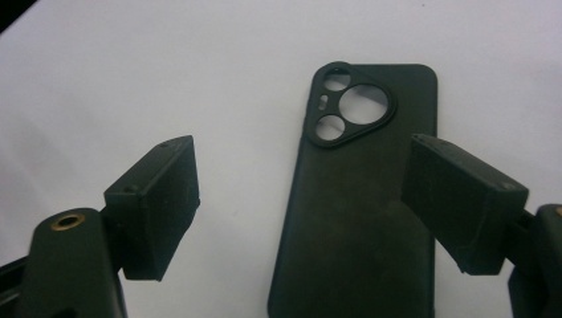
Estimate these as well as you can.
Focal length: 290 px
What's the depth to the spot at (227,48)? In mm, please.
242 mm.
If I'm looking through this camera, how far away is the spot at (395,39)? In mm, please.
203 mm.
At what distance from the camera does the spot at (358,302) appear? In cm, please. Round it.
13 cm.
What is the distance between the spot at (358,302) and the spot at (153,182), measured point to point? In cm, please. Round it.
11 cm.
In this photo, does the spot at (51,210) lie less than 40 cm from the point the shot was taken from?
Yep.
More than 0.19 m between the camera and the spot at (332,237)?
Nope.
